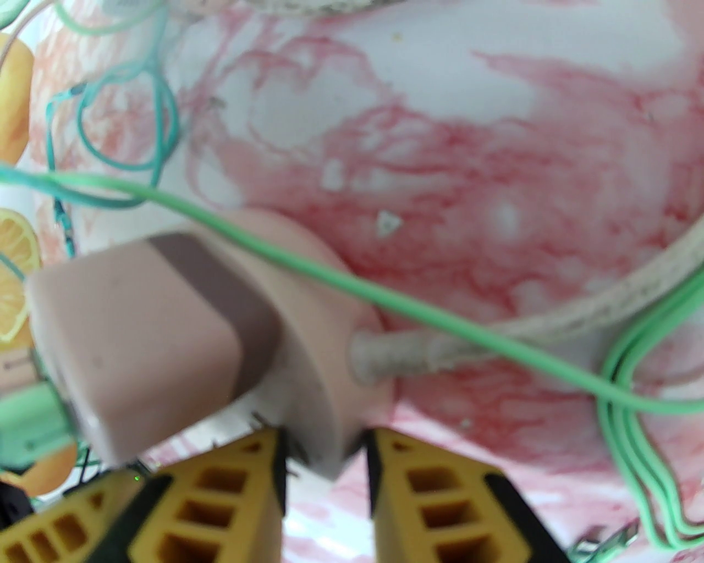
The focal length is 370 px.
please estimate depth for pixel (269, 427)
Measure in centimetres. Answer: 8.5
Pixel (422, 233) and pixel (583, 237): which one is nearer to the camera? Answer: pixel (583, 237)
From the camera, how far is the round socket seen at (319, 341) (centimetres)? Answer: 7.9
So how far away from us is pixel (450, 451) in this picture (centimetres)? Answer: 7.1
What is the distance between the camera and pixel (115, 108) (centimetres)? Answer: 16.0
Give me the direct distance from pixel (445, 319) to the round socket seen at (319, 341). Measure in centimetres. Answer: 2.8
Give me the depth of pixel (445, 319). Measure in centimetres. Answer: 7.8
